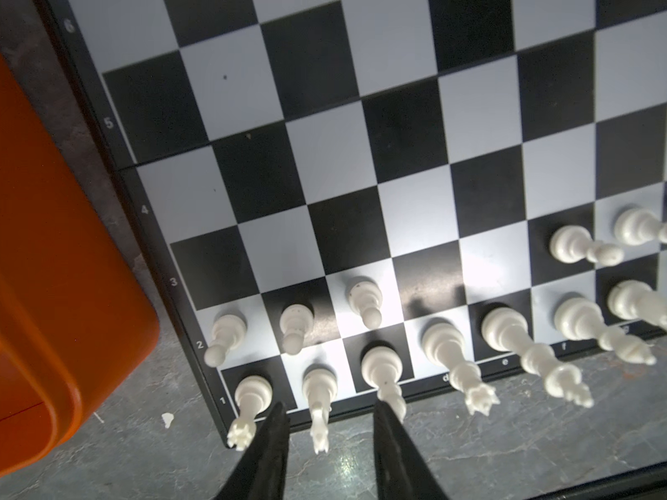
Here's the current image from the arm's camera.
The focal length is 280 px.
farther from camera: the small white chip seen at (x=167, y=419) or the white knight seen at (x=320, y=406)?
I'd go with the small white chip.
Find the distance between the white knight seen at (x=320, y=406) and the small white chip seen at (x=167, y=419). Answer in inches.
4.3 inches or so.
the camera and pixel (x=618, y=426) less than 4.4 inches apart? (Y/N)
N.
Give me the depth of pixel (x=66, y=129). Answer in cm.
It's about 12.7 centimeters away.
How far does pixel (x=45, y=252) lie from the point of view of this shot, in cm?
10.5 centimeters or so.
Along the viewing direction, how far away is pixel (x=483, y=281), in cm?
I'd say 13.4 centimeters.
